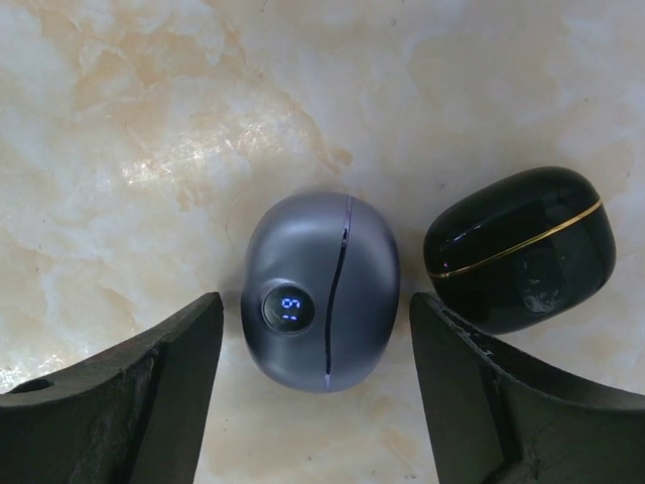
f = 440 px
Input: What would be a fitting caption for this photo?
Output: Two small rounded cases lie on a marbled surface, one of them between a gripper's fingers.
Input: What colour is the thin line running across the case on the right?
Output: The thin line is gold.
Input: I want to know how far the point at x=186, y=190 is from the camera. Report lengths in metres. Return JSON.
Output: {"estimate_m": 0.144}
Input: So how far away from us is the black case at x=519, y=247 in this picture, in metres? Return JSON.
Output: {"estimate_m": 0.121}
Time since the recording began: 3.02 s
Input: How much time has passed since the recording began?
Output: 3.02 s have passed since the recording began.
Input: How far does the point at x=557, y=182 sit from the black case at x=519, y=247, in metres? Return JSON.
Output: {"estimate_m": 0.021}
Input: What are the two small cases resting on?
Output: They are resting on a shiny, marble-patterned surface.
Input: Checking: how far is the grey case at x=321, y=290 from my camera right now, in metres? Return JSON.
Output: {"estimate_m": 0.121}
